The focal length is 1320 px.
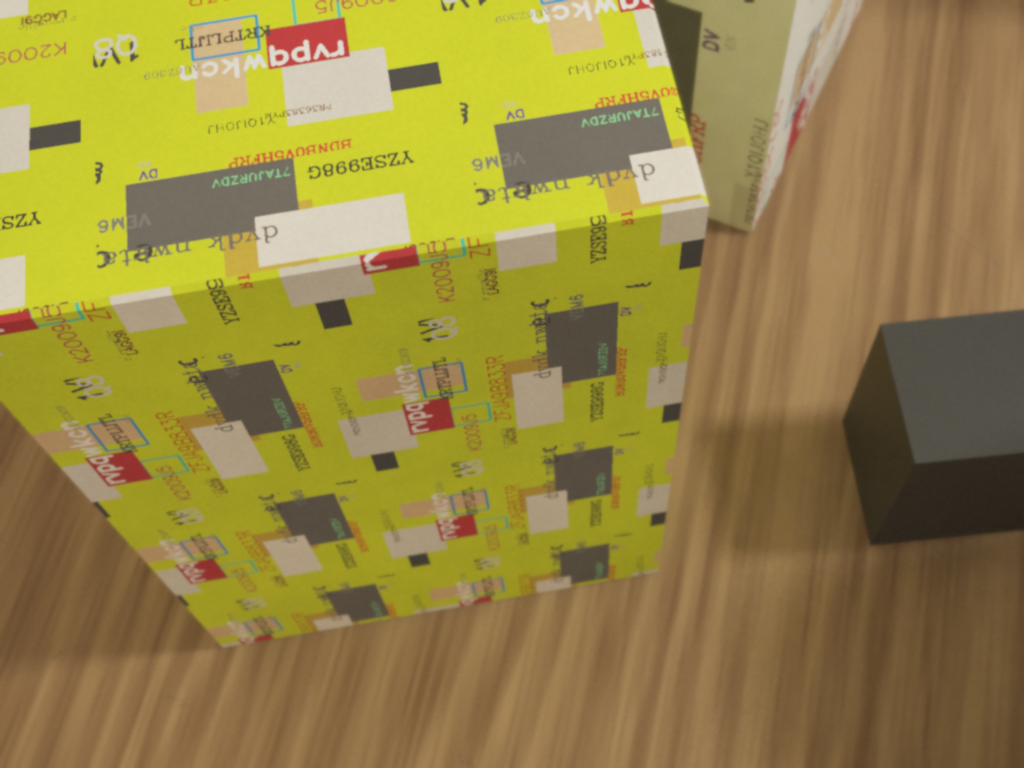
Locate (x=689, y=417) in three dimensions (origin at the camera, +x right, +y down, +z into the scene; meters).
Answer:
(0.043, 0.008, 0.320)

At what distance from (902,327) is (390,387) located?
12.4 cm

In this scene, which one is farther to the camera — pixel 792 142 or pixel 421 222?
pixel 792 142

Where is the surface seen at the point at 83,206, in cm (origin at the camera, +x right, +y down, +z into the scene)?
(-5.7, -2.4, 17.6)

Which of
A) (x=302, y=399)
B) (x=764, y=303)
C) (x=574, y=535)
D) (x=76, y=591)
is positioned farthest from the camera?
(x=764, y=303)

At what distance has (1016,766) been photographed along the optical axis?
279 millimetres

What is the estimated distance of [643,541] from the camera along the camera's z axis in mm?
282

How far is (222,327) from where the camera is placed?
0.587 feet

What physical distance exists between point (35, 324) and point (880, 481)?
0.187 metres

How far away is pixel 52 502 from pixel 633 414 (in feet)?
0.537

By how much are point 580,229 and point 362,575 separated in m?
0.124

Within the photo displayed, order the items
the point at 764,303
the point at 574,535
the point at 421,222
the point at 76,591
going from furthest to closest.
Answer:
the point at 764,303
the point at 76,591
the point at 574,535
the point at 421,222

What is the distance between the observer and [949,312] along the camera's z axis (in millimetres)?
329

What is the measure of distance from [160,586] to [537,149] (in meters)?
0.175

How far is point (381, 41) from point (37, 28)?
51mm

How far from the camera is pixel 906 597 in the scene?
0.297 metres

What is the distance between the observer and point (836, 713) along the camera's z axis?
0.286 metres

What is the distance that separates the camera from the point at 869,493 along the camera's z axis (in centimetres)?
29.9

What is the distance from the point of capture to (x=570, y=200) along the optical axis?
172mm

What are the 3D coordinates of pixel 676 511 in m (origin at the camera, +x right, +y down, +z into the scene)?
(0.039, 0.030, 0.309)

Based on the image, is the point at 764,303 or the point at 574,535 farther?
the point at 764,303

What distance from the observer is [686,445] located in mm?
317
